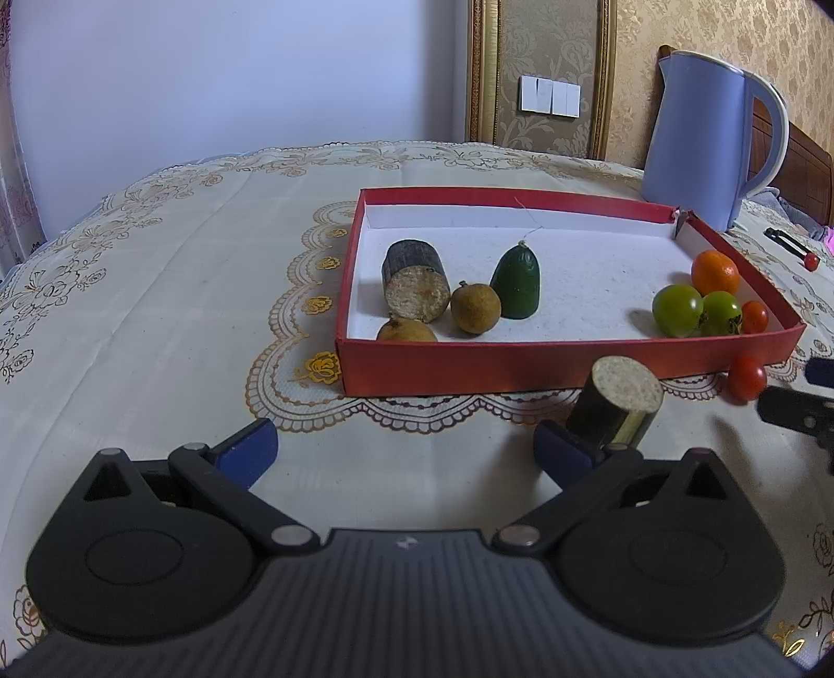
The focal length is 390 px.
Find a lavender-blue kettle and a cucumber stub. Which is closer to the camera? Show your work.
Lavender-blue kettle: at (699, 152), depth ≈ 33.4 cm
Cucumber stub: at (516, 276), depth ≈ 20.0 cm
Depths: 20.0 < 33.4
Closer: cucumber stub
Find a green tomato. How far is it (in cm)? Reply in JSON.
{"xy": [678, 304], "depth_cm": 18.6}
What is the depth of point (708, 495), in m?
0.07
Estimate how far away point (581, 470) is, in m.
0.10
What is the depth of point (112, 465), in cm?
7.2
